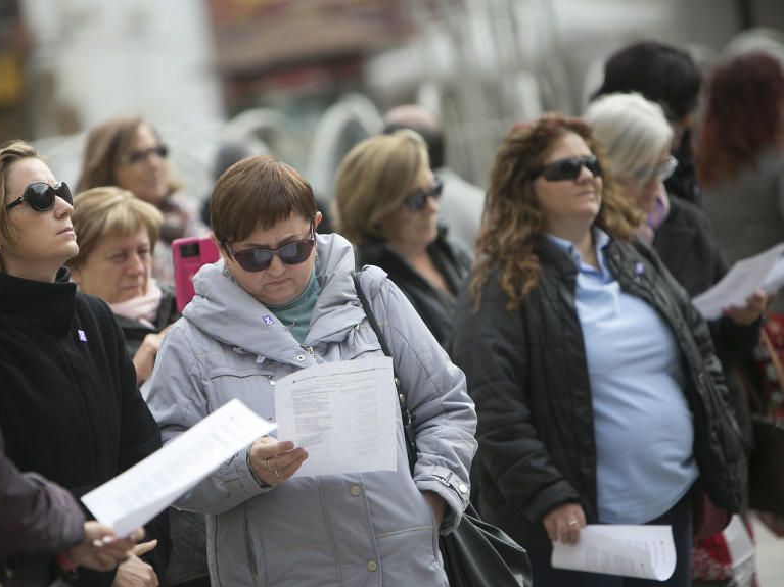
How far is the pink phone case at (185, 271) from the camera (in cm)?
842.2
